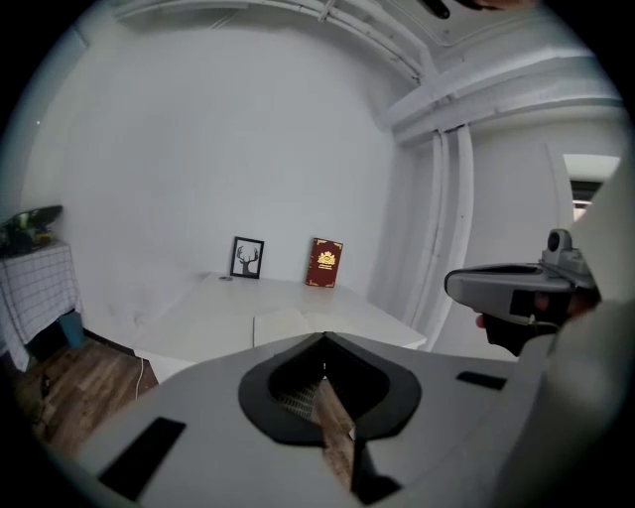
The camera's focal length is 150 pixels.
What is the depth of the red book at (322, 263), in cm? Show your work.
Actual size: about 17.9 cm
Opposite edges: (309, 260), (338, 267)
Apparent size = sqrt((338 - 309)^2 + (267 - 260)^2) = 30 px
Distance from the camera = focal length * actual size / apparent size = 150 * 17.9 / 30 = 89.5 cm
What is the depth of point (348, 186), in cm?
88.7
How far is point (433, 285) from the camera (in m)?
0.75
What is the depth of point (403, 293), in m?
1.11
